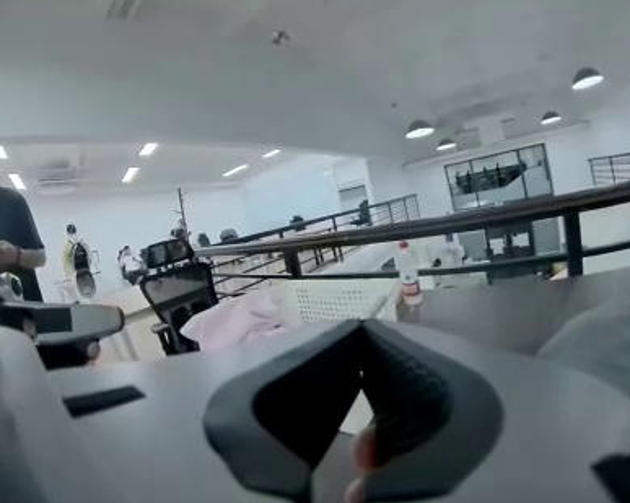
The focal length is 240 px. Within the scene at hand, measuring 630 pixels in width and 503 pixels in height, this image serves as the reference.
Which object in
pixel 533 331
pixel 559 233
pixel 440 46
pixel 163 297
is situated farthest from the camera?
pixel 559 233

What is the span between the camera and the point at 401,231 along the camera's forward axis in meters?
1.029

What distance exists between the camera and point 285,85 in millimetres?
3166

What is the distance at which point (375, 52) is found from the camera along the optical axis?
298.0 cm

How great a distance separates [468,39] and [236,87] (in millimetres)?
3629

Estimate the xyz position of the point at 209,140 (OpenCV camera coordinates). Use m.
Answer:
(-1.280, -1.228, 2.648)

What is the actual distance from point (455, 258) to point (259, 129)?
7394 mm

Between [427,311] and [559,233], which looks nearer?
[427,311]

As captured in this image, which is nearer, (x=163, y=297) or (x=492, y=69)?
(x=163, y=297)

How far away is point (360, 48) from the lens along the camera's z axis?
2878mm

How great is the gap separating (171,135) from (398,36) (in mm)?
3358

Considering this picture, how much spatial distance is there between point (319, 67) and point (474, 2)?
8.496ft

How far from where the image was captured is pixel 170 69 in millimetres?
2080

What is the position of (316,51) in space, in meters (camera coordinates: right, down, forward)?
(-0.099, -2.954, 2.942)

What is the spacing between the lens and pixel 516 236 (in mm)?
6446

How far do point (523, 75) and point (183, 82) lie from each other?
20.034 ft

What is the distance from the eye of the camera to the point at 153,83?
2024 mm

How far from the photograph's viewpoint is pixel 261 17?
7.161ft

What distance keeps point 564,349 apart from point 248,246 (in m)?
1.763

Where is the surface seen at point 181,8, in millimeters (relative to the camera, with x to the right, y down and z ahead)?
(-1641, -2490, 1805)

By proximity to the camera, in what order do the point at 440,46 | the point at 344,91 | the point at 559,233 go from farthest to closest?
the point at 559,233, the point at 344,91, the point at 440,46

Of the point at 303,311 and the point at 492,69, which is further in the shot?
the point at 492,69

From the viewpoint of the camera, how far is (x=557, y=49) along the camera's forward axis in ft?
6.775
